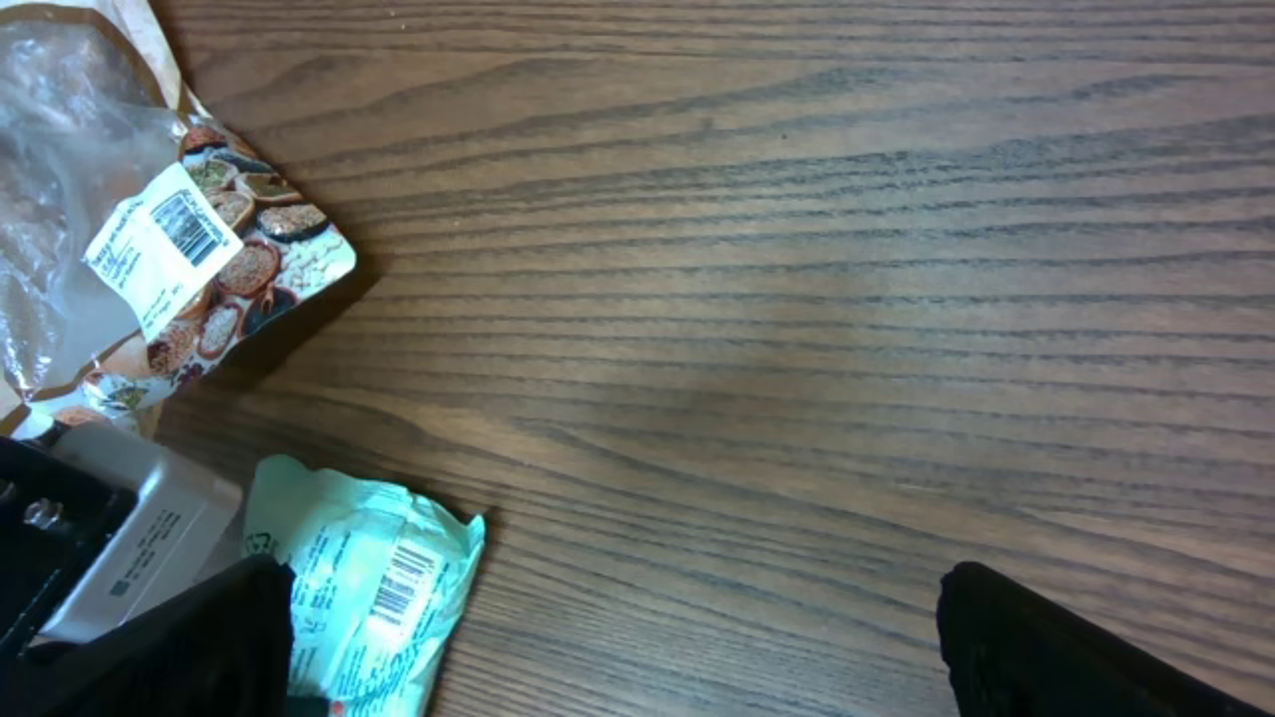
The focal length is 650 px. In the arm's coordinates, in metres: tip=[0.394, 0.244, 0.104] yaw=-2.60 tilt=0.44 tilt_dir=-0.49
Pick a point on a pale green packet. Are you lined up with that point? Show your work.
Pale green packet: pixel (379, 548)
Where the gripper would land: (716, 449)
Offset right in the image ≈ -0.104 m
Offset up in the image ≈ -0.033 m
Image right, in the arm's axes = (cos(yaw), sin(yaw)) = (cos(-2.60), sin(-2.60)) = (-0.857, -0.516)
Image up, in the arm's axes = (-sin(yaw), cos(yaw)) = (0.516, -0.857)
Move = offset right · image right + offset up · image up = -0.104 · (-0.857, -0.516) + (-0.033) · (0.516, -0.857) = (0.072, 0.082) m
Target = tip + move = (0.394, 0.244) + (0.072, 0.082) = (0.466, 0.326) m
Distance to move = √(0.072² + 0.082²) = 0.109 m
Lined up (within 0.02 m)? 0.109 ≥ 0.02, so no
